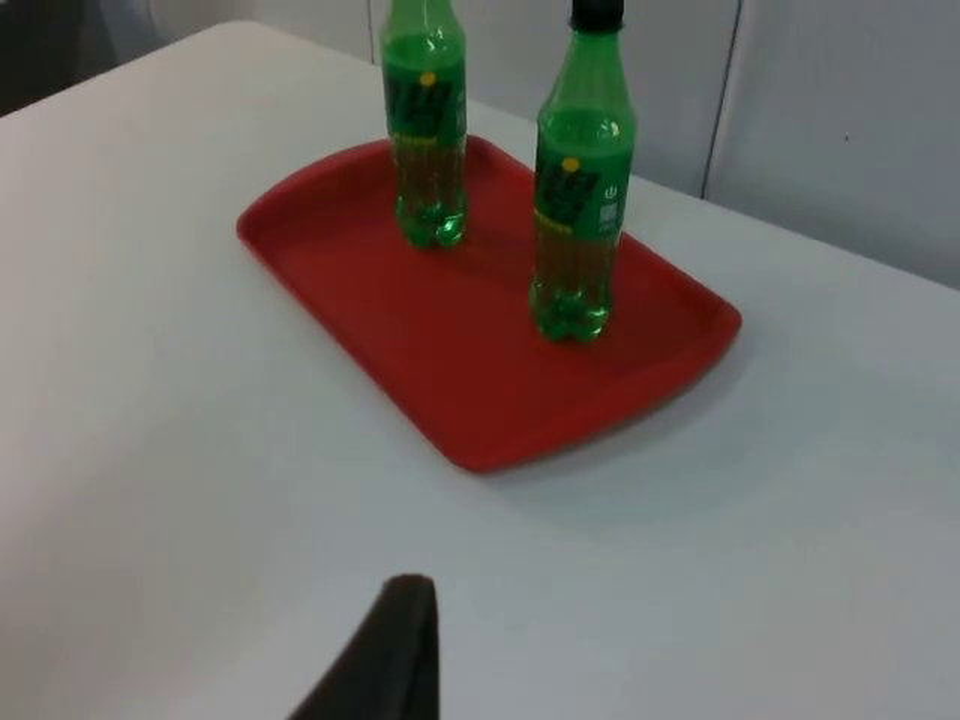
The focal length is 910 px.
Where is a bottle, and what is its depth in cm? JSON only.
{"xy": [585, 120], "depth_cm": 54.4}
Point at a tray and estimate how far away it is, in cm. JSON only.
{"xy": [435, 321], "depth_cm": 68.3}
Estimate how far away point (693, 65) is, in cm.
76.7
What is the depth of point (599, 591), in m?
0.511
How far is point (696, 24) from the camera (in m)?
0.744
